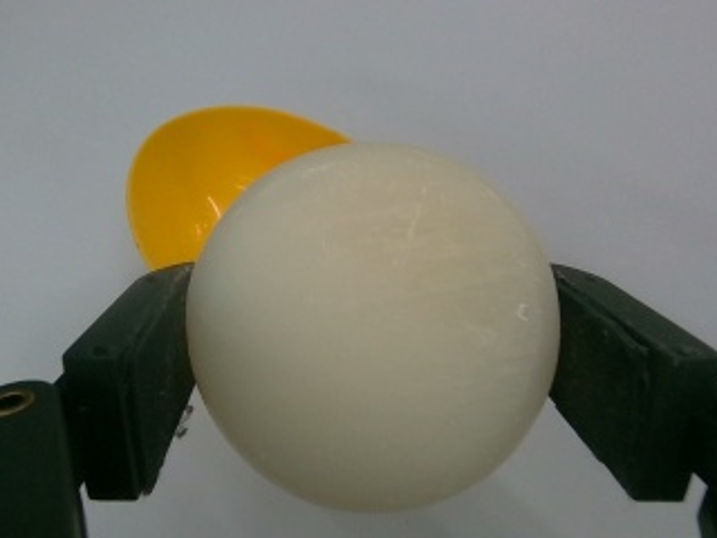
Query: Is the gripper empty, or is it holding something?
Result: Holding something
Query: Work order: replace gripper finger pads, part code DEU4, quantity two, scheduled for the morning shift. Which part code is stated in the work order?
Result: Part code DEU4
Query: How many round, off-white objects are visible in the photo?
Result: There is one round, off-white object.
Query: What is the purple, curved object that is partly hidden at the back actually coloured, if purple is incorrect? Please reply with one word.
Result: Yellow
Query: Please determine how far apart the surface at (408, 97) and the surface at (635, 32) are. (Unit: millimeters)
Result: The direct distance between the surface at (408, 97) and the surface at (635, 32) works out to 115 millimetres.
Query: which of the surface at (485, 498) and the surface at (88, 357) does the camera see from farther away
Result: Of the surface at (485, 498) and the surface at (88, 357), the camera is farther from the surface at (485, 498).
Query: Estimate, in the real 3D scene, the distance from the surface at (323, 402) to the ball at (373, 326). (Unit: millimeters)
Result: The actual distance between the surface at (323, 402) and the ball at (373, 326) is close to 14 millimetres.
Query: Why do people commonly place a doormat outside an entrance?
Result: It allows people to wipe dirt and moisture from their shoes before entering.
Query: I want to know how far the surface at (337, 135) is from the spot at (211, 178). (Unit: millimeters)
Result: From the surface at (337, 135) to the spot at (211, 178) it is 49 millimetres.
